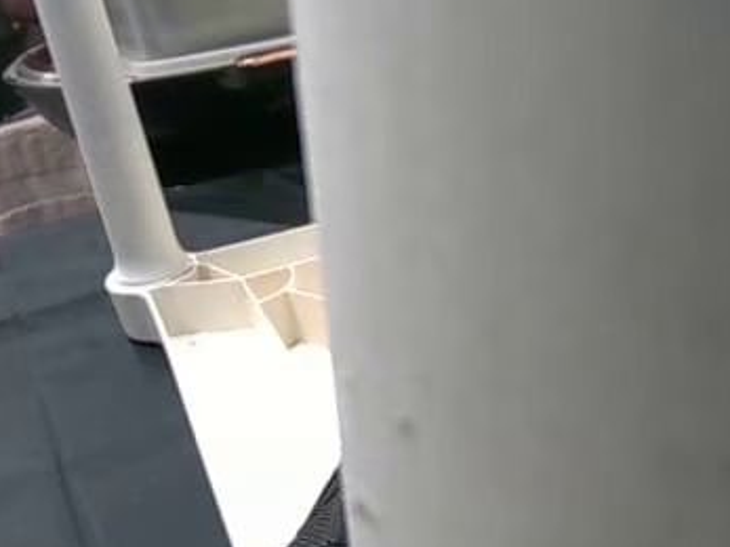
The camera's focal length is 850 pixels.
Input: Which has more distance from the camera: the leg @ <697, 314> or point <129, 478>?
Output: point <129, 478>
